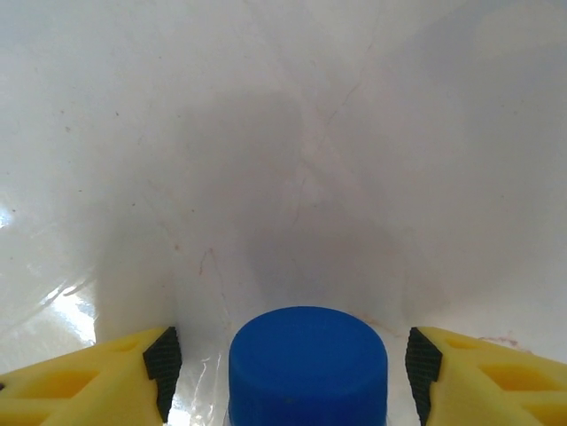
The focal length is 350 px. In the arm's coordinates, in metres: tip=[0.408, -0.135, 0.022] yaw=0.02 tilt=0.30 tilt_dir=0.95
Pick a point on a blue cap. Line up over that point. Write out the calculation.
Blue cap: pixel (307, 364)
Going straight down, the gripper lands at: (288, 337)
Offset right in the image ≈ -0.003 m
Offset up in the image ≈ 0.015 m (as if seen from straight overhead; perspective puts the point's pixel below the landing spot)
Image right, in the arm's axes = (cos(yaw), sin(yaw)) = (cos(0.02), sin(0.02)) = (1.000, 0.020)
Image up, in the arm's axes = (-sin(yaw), cos(yaw)) = (-0.020, 1.000)
Move = offset right × image right + offset up × image up = -0.003 × (1.000, 0.020) + 0.015 × (-0.020, 1.000) = (-0.003, 0.015) m
Target = tip + move = (0.408, -0.135) + (-0.003, 0.015) = (0.405, -0.120) m
Length of the move = √((-0.003)² + 0.015²) = 0.015 m
Lined up to begin with (within 0.02 m)? 0.015 < 0.02, so yes
